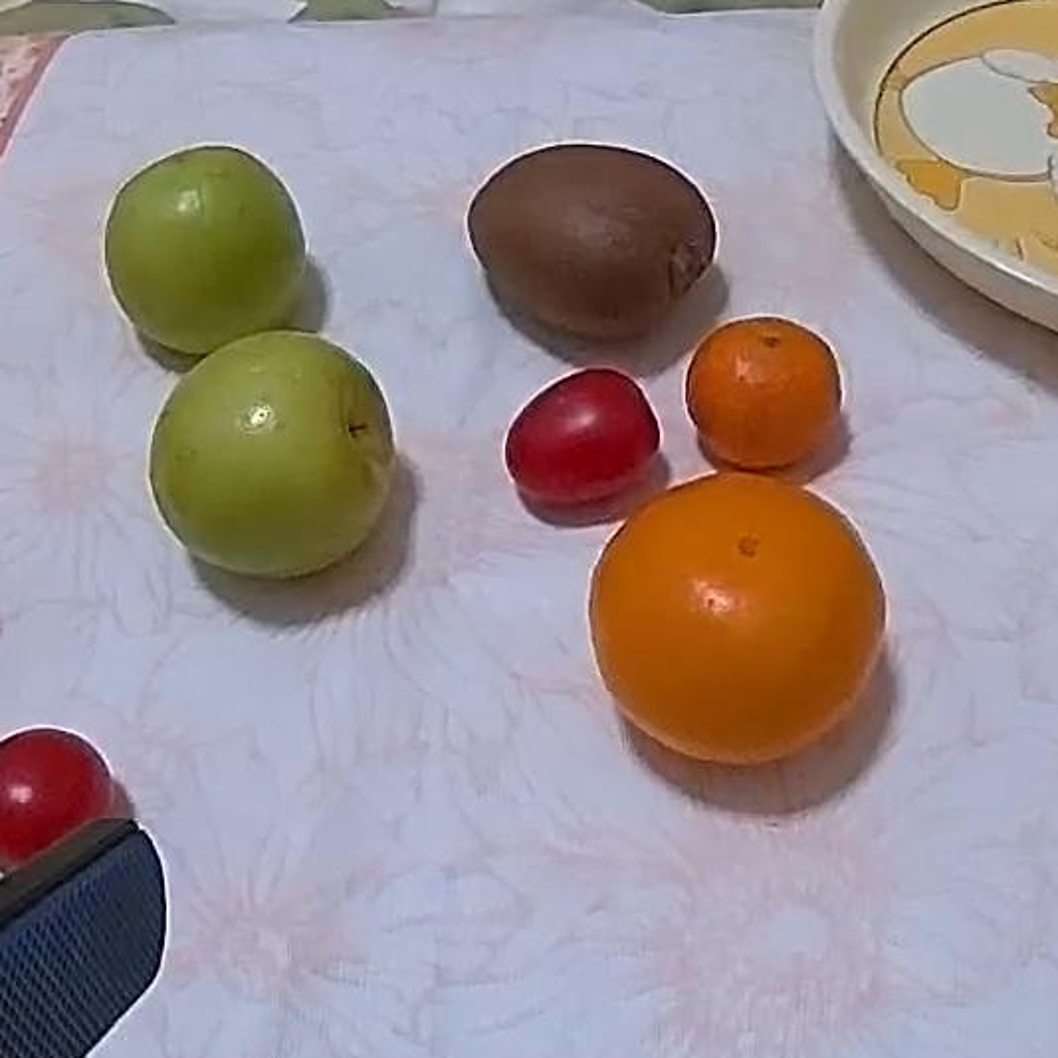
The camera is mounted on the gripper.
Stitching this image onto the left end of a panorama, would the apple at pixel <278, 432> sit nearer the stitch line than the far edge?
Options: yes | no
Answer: no
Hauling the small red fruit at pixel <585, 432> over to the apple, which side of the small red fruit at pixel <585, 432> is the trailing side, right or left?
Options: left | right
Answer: right
